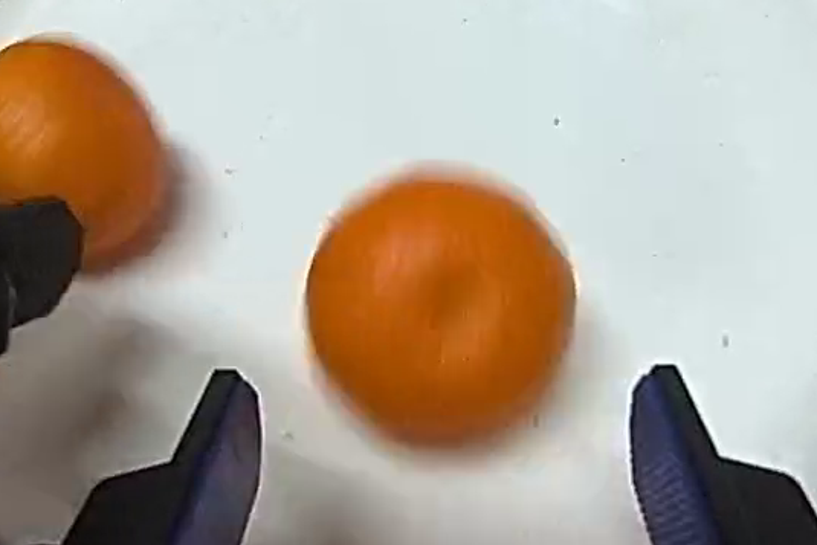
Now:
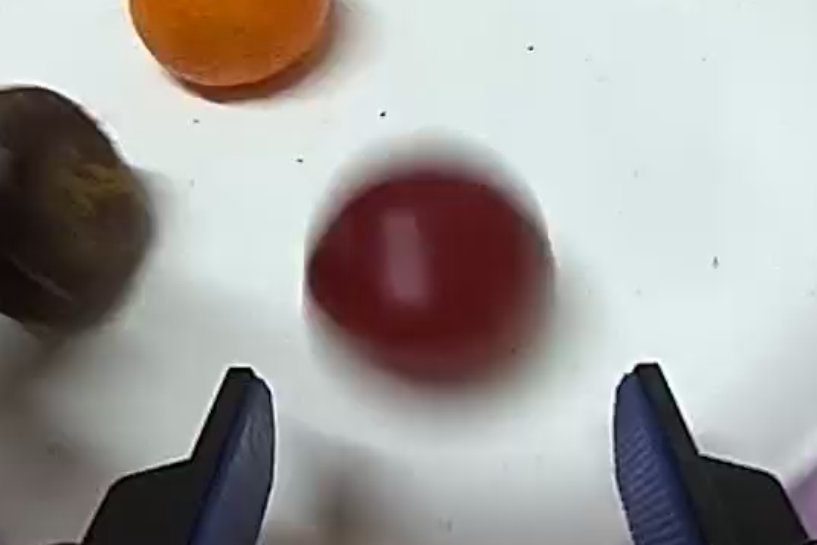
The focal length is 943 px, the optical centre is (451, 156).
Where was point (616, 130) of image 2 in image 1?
[636, 208]
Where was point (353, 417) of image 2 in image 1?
[381, 476]
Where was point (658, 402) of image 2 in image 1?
on the gripper
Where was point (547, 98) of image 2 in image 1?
[571, 172]
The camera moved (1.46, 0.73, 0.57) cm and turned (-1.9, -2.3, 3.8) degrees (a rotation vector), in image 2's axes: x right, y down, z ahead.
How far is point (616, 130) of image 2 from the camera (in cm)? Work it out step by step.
Same point in image 1: (636, 208)
Lens distortion: small
With the camera's turn undone = (636, 208) rotated by (1.9, 2.3, -3.8) degrees = (677, 163)
Parallax in x = 677 - 616 = 61 px
Pixels from centre = 677 - 451 = 226 px
Depth = (focal length * move right - pixels from centre * move ahead) / parallax = (943 * 1.46 - 226 * 0.57) / 61 = (1376.78 - 128.82) / 61 = 1247.96 / 61 = 20.5 cm
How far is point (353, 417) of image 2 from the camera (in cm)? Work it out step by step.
Same point in image 1: (381, 476)
Lens distortion: too large to triangulate
Estimated depth ≈ 15.7 cm
